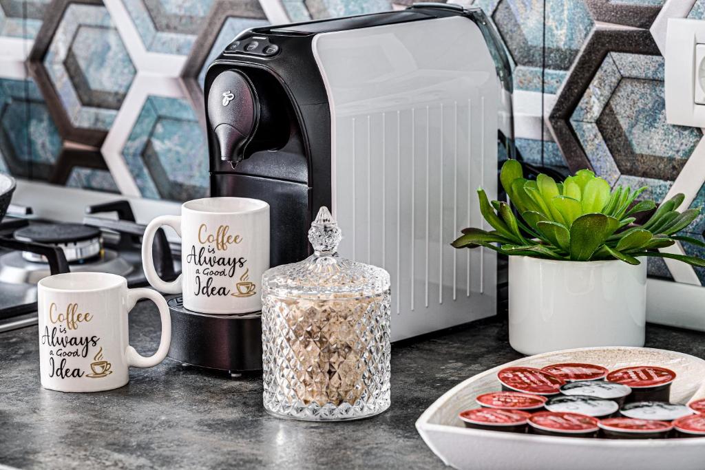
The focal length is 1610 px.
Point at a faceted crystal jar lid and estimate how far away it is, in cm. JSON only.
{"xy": [324, 270], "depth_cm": 137.0}
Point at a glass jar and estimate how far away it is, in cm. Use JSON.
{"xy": [325, 334], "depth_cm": 135.4}
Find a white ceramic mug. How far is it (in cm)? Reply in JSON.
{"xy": [91, 331], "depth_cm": 140.4}
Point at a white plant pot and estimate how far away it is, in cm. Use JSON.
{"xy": [575, 304], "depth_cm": 149.1}
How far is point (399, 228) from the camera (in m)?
1.54
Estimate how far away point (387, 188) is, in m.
1.52
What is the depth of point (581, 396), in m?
1.31
